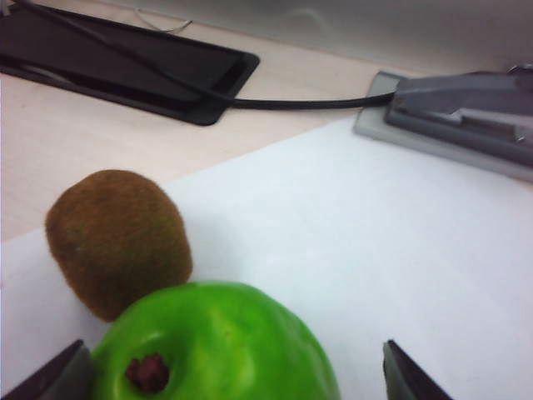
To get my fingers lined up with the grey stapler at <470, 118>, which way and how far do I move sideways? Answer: My estimate is 14.6 cm to the right.
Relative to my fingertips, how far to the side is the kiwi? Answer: Looks like 5.2 cm to the left.
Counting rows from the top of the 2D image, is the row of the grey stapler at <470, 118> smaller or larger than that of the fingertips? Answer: The row number is smaller for the grey stapler at <470, 118>.
